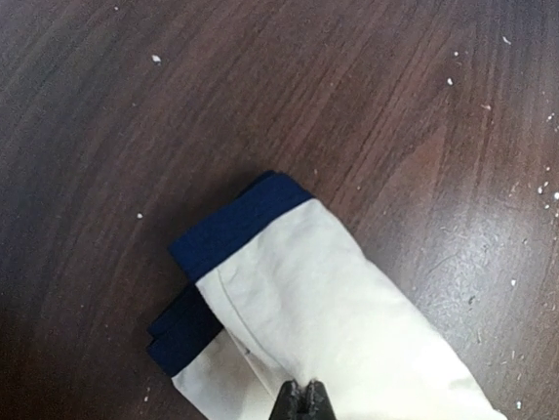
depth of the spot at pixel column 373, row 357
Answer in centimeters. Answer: The camera is 9.7 centimeters from the spot at pixel column 373, row 357.
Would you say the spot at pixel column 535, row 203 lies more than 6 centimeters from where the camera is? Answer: yes
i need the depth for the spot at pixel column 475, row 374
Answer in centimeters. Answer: Looks like 12.7 centimeters.
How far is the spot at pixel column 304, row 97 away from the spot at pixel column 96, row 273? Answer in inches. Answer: It comes to 4.9 inches.
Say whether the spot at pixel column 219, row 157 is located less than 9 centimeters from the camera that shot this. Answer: no
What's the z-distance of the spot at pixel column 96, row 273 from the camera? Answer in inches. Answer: 5.2 inches from the camera.
